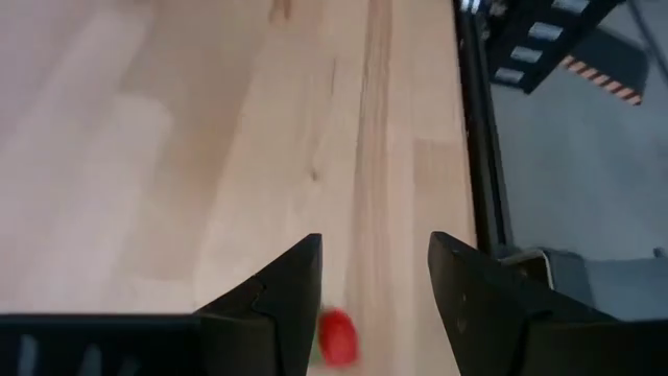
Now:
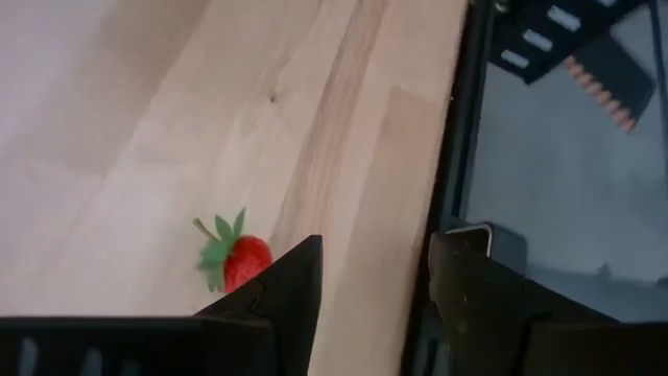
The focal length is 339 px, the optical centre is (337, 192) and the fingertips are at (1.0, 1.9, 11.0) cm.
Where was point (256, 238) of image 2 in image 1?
[335, 309]
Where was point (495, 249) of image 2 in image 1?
[555, 275]
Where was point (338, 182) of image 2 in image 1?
[390, 240]
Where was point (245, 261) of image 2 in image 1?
[334, 332]
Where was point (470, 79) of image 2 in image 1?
[479, 110]
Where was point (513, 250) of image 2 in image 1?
[572, 272]
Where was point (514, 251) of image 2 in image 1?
[574, 273]
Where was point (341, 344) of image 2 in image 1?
out of view
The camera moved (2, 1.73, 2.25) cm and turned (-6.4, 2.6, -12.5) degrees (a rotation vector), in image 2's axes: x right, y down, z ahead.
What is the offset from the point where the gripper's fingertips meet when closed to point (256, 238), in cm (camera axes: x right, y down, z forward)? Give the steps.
Match in image 1: (335, 309)
Lens distortion: small
Without the rotation = (335, 309) rotated by (6.4, -2.6, 12.5) degrees = (299, 264)
Parallax in x = 299 − 256 = 43 px
Pixels from centre = 299 − 337 = -38 px
Depth = (focal length × move right − pixels from centre × move ahead) ÷ parallax = (339 × 2 − (-38) × 2.25) ÷ 43 = (678 − (-85.5)) ÷ 43 = 763.5 ÷ 43 = 17.8 cm
Right of the camera = (x − centre x) × depth ÷ focal length = (256 − 337) × 17.8 ÷ 339 = -4.3 cm
Down from the camera = (y − centre y) × depth ÷ focal length = (238 − 192) × 17.8 ÷ 339 = 2.4 cm
Offset = (right, down, depth) − fingertips = (-4.3, 2.4, 17.8) − (1.0, 1.9, 11.0) = (-5.3, 0.5, 6.8) cm
Would closing now pinch that exact spot? no
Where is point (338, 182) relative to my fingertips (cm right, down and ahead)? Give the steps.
Match in image 1: (390, 240)
Lens distortion: small
Without the rotation = (390, 240) rotated by (6.4, -2.6, 12.5) degrees = (367, 210)
Parallax in x = 367 − 338 = 29 px
Pixels from centre = 367 − 337 = 30 px
Depth = (focal length × move right − pixels from centre × move ahead) ÷ parallax = (339 × 2 − 30 × 2.25) ÷ 29 = (678 − 67.5) ÷ 29 = 610.5 ÷ 29 = 21.1 cm
Right of the camera = (x − centre x) × depth ÷ focal length = (338 − 337) × 21.1 ÷ 339 = 0.1 cm
Down from the camera = (y − centre y) × depth ÷ focal length = (182 − 192) × 21.1 ÷ 339 = -0.6 cm
Offset = (right, down, depth) − fingertips = (0.1, -0.6, 21.1) − (1.0, 1.9, 11.0) = (-0.9, -2.5, 10.1) cm
Would closing now pinch that exact spot? no
